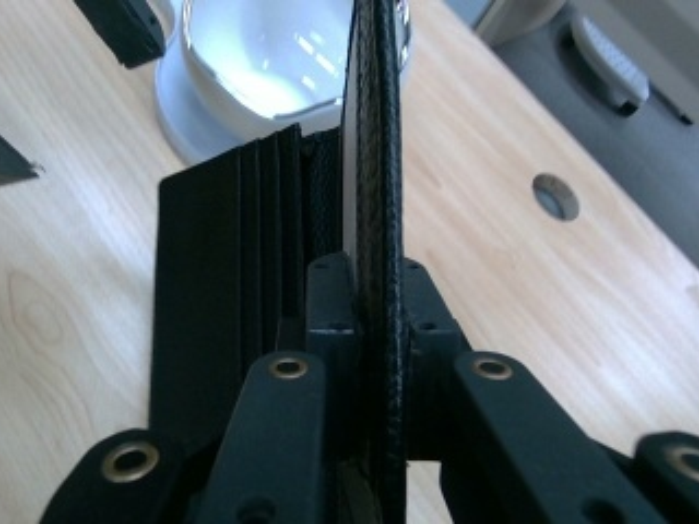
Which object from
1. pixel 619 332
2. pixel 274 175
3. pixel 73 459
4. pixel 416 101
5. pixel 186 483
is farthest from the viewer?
pixel 416 101

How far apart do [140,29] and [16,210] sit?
0.473 ft

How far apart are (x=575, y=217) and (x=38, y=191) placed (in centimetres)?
40.6

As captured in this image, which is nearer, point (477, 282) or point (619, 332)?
point (477, 282)

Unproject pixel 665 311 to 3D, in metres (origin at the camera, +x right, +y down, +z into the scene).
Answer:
(0.263, 0.041, 0.410)

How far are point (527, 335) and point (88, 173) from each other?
1.007ft

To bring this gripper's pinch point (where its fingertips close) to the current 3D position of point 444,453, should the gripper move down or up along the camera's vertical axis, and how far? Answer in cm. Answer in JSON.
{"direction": "down", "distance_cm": 2.4}

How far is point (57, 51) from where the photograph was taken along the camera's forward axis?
0.980ft

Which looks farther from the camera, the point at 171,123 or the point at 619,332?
the point at 619,332

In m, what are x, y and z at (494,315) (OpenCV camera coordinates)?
(0.101, 0.038, 0.340)

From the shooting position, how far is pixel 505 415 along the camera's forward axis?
61mm

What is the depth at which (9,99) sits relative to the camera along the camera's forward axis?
27.2cm

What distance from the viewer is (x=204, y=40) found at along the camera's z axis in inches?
10.87

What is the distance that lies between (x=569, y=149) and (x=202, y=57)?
354 millimetres

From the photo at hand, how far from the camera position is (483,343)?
325mm

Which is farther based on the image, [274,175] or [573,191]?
[573,191]

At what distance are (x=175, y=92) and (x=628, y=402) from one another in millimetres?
382

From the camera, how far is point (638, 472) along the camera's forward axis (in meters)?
0.057

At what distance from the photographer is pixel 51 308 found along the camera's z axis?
232 millimetres

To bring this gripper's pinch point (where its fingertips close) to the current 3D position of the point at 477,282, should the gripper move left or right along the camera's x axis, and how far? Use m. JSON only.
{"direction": "right", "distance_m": 0.089}

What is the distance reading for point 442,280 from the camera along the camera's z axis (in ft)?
1.101

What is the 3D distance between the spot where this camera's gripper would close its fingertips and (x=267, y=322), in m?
0.060

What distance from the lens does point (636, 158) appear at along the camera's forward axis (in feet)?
4.843

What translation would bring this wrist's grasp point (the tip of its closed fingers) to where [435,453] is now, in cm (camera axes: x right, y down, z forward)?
(1.2, 2.5, -3.5)

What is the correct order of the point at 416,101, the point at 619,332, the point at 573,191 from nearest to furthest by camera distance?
1. the point at 619,332
2. the point at 416,101
3. the point at 573,191

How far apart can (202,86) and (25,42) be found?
13.4 centimetres

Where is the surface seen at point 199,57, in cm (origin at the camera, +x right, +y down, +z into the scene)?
(-8.3, -11.3, 25.7)
